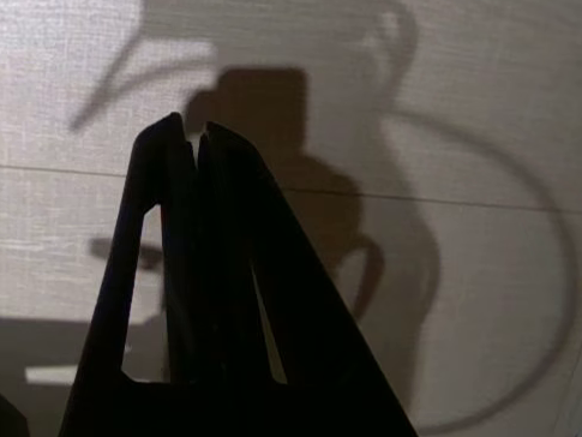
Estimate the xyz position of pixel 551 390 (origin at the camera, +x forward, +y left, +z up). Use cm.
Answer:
(59.9, -17.7, -12.0)

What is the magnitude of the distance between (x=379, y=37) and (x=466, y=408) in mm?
280

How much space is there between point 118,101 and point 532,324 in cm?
31.9

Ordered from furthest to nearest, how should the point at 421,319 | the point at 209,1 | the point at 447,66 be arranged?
the point at 421,319
the point at 447,66
the point at 209,1

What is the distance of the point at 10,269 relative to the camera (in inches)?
19.39

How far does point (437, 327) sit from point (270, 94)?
204mm

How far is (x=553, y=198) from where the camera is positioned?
0.53 metres

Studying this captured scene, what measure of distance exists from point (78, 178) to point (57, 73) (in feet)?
0.22

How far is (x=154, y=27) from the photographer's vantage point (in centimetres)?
44.2

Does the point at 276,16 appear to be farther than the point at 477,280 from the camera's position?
No

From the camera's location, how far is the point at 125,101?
45.9 centimetres

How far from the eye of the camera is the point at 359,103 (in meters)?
0.48

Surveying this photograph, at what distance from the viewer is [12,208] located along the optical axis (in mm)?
476

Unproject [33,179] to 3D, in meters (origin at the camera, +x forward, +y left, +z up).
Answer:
(0.469, 0.162, 0.024)

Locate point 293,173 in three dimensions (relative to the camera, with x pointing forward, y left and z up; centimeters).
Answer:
(49.5, 0.0, 2.8)

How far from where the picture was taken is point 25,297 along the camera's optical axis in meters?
0.50

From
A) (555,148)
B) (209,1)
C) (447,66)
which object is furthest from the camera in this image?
(555,148)

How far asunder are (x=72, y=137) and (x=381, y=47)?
0.629 feet

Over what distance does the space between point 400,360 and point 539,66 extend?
0.707 feet

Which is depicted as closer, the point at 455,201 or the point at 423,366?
the point at 455,201

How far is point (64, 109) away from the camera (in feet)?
1.49

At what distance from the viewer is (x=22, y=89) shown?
44.4cm

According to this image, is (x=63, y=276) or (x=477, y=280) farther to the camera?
(x=477, y=280)
